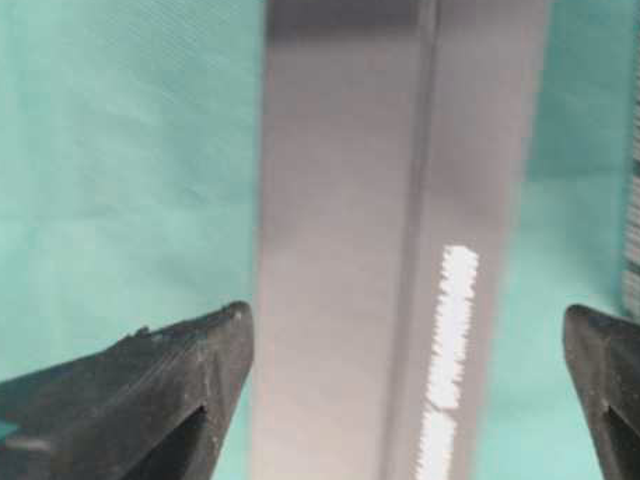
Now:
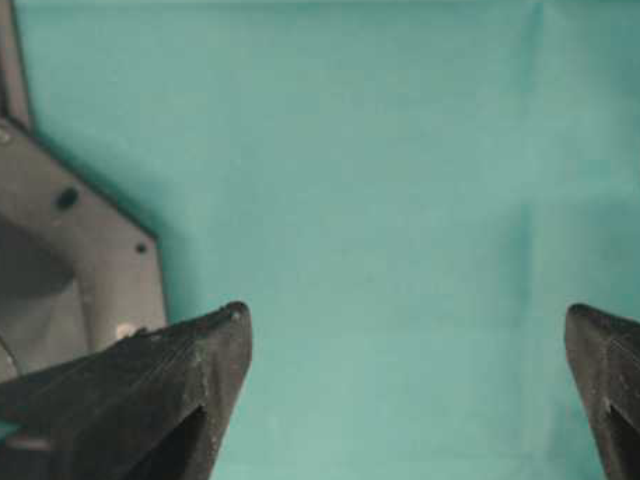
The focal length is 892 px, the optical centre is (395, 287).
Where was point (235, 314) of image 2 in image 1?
on the gripper
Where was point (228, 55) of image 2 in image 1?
out of view
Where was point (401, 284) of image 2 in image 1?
out of view
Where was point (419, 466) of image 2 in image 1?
out of view
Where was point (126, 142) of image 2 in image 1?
out of view
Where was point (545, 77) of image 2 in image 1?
out of view
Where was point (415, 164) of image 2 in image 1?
out of view
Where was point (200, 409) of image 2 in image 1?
on the gripper
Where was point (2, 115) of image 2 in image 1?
out of view
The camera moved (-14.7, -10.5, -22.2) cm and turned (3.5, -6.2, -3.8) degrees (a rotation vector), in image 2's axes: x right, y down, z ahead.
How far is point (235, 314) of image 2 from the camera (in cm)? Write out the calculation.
Match in image 1: it moves with the camera, so can't triangulate
Depth by eye ~ 15.9 cm
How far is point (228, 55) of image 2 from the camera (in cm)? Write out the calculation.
Match in image 1: out of view, so can't triangulate
Depth by eye ~ 40.7 cm
